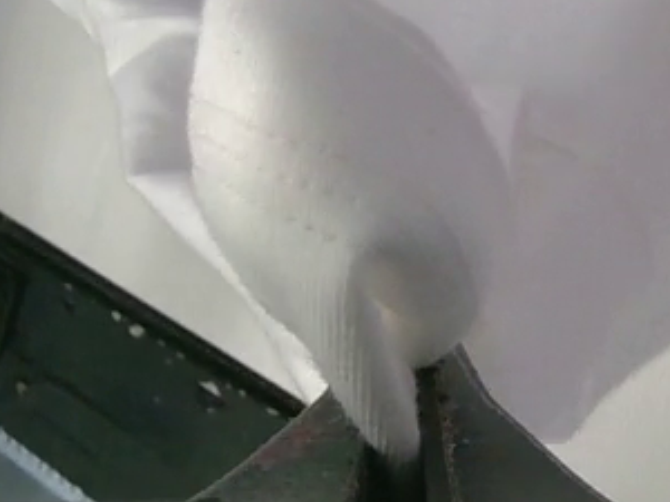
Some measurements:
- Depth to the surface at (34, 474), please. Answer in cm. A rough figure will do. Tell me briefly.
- Approximately 59 cm.
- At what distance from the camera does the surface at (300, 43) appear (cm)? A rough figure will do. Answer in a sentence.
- I'd estimate 9 cm.
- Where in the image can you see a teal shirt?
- I don't see a teal shirt.
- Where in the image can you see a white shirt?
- (349, 190)
